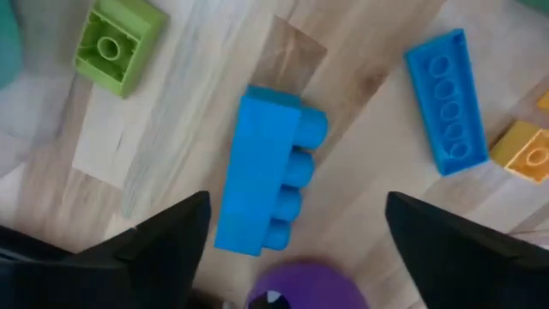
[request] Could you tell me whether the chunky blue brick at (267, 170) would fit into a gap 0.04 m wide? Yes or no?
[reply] No
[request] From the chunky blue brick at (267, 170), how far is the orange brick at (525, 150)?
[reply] About 0.174 m apart.
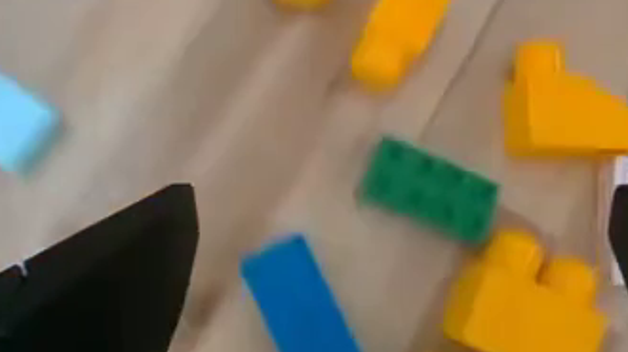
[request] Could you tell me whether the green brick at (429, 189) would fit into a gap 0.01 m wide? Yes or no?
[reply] No
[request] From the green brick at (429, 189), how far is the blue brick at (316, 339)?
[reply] About 0.086 m apart.
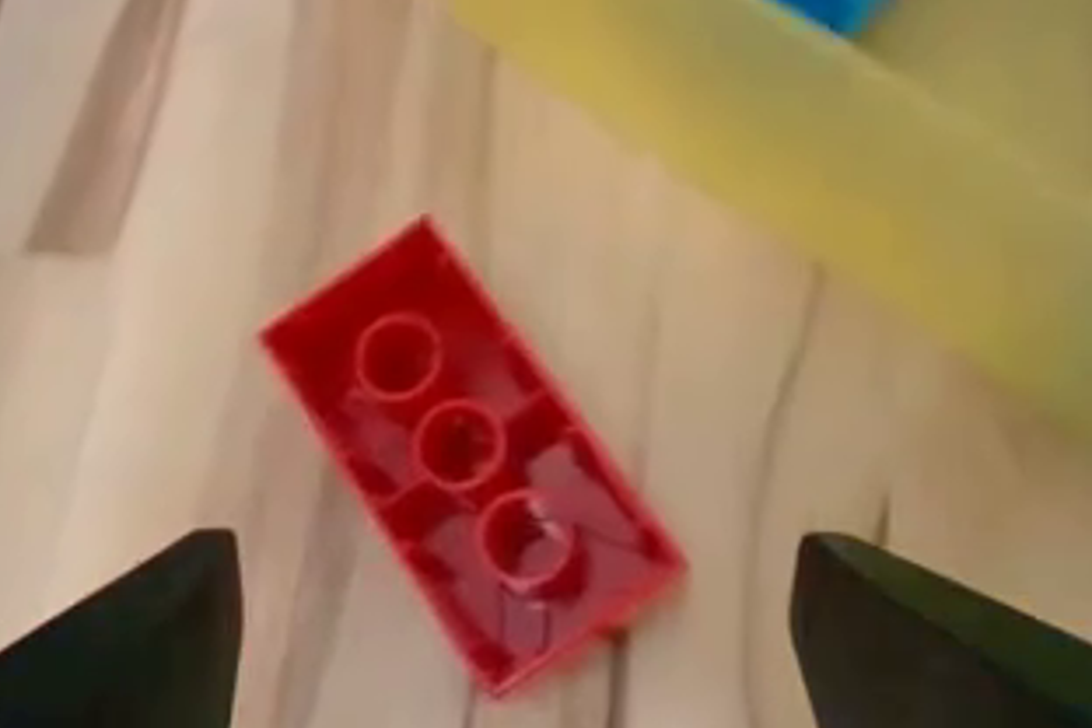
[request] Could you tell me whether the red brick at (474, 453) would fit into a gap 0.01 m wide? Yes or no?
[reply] No
